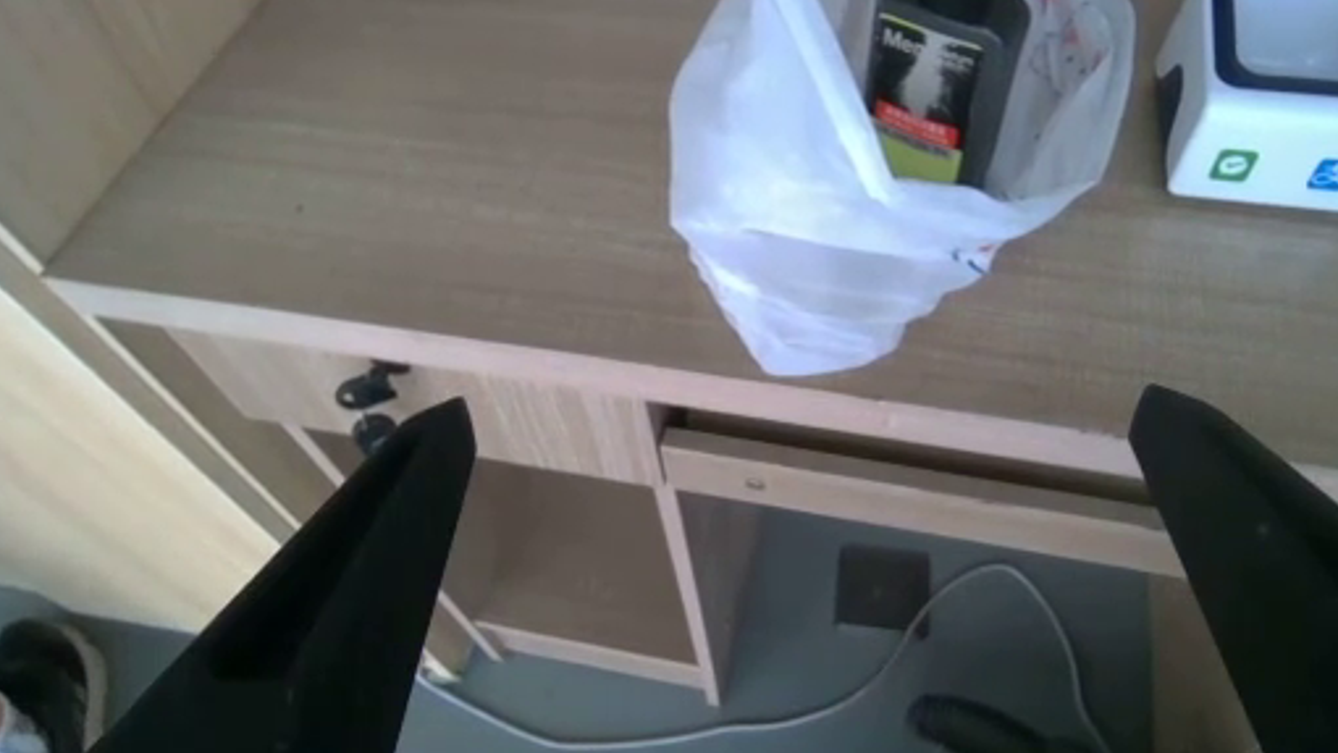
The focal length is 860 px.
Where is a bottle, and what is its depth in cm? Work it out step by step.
Location: (948, 32)
Opposite edges: (869, 64), (1009, 83)
Apparent span = √((1009 − 869)² + (83 − 64)²) = 141 px
Real span ≈ 6.3 cm
Distance = focal length × real span ÷ apparent span = 860 × 6.3 ÷ 141 = 38.4 cm
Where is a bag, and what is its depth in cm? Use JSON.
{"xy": [832, 245], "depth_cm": 32.1}
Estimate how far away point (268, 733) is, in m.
0.076
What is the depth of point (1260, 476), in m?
0.102
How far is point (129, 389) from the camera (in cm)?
52.1
